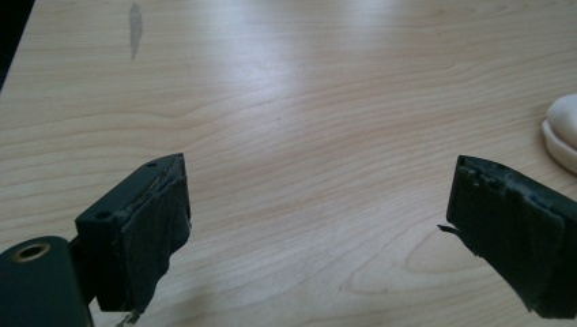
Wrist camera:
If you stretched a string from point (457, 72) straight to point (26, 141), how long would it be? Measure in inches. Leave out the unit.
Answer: 11.3
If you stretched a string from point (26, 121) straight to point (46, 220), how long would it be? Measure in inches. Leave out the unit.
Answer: 2.6
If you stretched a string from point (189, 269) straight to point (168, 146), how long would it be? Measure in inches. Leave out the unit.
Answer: 2.7
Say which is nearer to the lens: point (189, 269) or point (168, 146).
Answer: point (189, 269)
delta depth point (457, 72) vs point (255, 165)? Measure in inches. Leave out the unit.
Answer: 3.2
